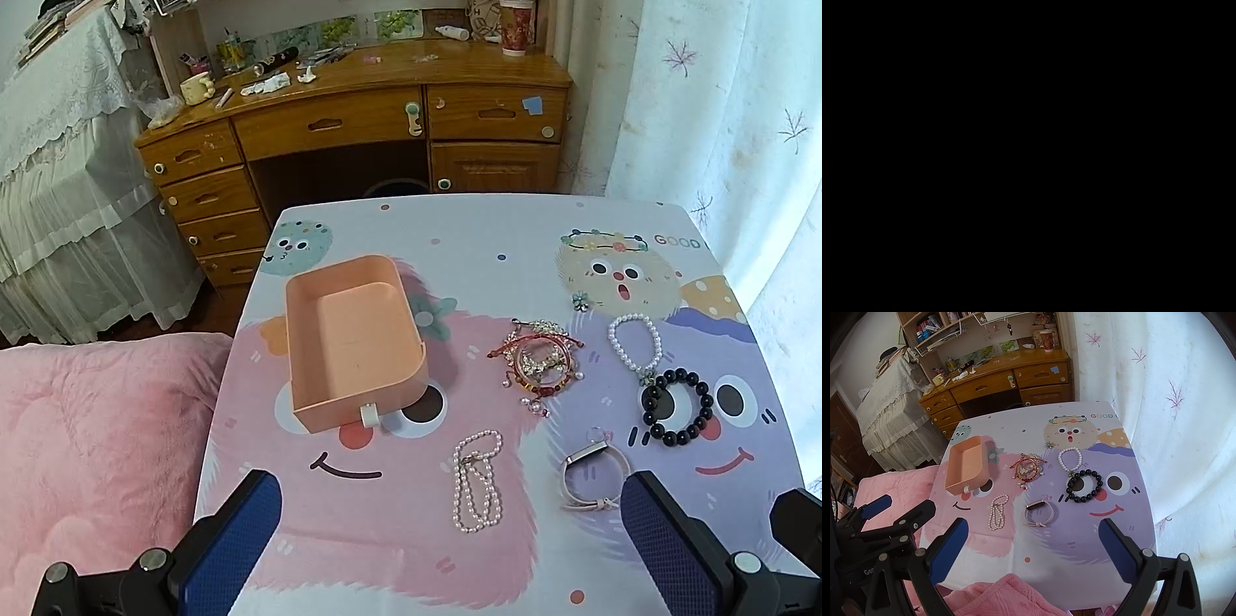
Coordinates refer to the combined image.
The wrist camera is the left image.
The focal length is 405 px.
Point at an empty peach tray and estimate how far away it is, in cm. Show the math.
Location: (354, 343)
Opposite edges: (288, 358), (415, 324)
Size in pixels = sqrt((415 - 288)^2 + (358 - 324)^2) = 131 px
Actual size: about 14.2 cm
Distance = focal length * actual size / size in pixels = 405 * 14.2 / 131 = 43.9 cm
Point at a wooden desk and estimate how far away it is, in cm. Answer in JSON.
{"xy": [356, 112], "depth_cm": 81.9}
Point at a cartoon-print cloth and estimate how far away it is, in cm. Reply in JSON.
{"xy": [495, 572], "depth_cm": 30.8}
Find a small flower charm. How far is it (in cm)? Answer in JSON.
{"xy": [580, 302], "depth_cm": 45.6}
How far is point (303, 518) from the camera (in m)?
0.336
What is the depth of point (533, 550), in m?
0.316
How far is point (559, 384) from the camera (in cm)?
39.1
